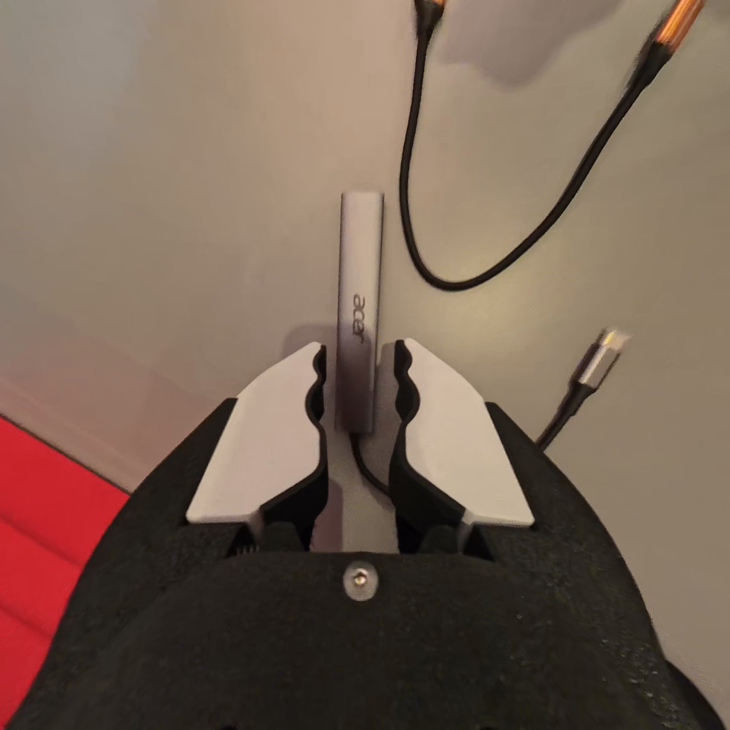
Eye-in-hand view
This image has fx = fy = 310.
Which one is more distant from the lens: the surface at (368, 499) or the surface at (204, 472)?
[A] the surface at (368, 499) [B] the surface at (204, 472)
A
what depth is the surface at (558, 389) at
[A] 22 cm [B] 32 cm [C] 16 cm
C
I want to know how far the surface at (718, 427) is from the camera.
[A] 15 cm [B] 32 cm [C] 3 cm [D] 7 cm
A
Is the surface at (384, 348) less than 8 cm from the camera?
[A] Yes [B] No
B
